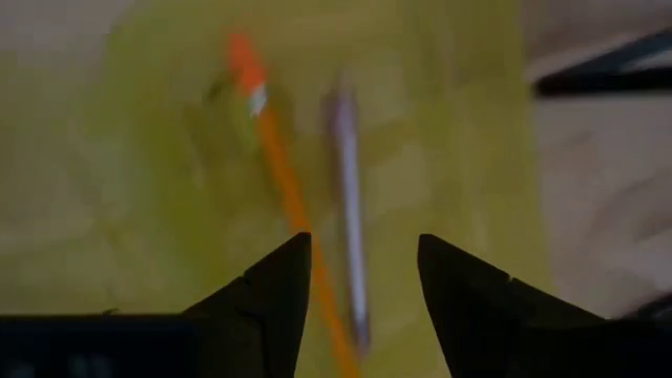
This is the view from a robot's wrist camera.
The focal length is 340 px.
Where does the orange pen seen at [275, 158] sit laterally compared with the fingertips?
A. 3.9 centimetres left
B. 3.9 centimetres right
A.
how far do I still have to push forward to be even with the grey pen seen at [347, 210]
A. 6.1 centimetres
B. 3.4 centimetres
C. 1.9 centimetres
A.
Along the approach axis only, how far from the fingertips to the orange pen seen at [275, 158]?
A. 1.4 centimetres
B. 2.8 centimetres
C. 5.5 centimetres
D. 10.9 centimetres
C.
